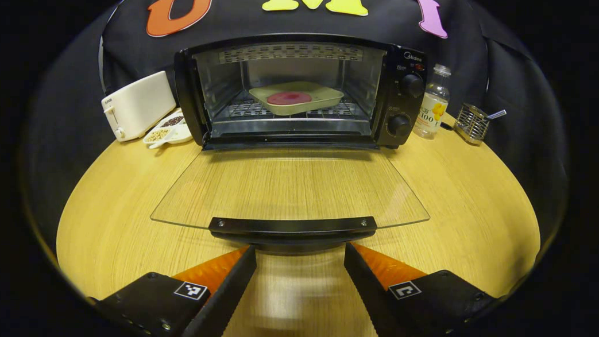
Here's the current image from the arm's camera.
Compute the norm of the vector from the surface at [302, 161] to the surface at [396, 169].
Looks like 14.3 cm.
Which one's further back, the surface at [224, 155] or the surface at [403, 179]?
The surface at [224, 155] is further away.
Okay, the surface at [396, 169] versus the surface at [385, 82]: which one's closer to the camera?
Pretty sure it's the surface at [385, 82].
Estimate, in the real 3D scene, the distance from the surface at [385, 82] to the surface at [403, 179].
Around 15.2 cm.
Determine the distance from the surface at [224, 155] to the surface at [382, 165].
It's about 24.4 cm.
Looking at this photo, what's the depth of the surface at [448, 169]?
The depth is 25.0 cm.
